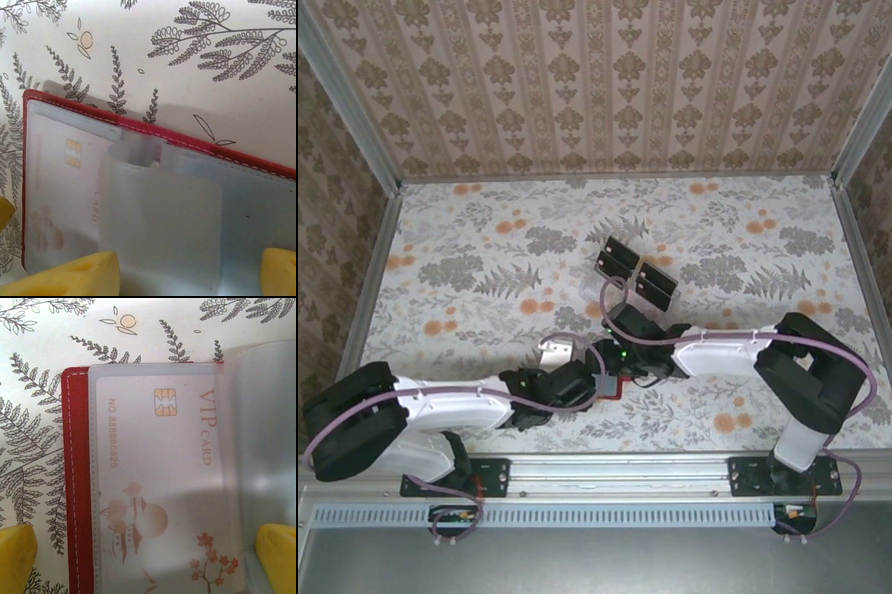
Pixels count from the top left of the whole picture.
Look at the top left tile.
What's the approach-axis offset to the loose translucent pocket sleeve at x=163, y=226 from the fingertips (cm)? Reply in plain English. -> Depth-wise, along the approach, the loose translucent pocket sleeve at x=163, y=226 lies in front of the fingers by 1.8 centimetres.
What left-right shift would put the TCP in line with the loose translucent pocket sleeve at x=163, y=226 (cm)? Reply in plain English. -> In the left-right direction, the loose translucent pocket sleeve at x=163, y=226 is displaced from the claw by 1.0 centimetres left.
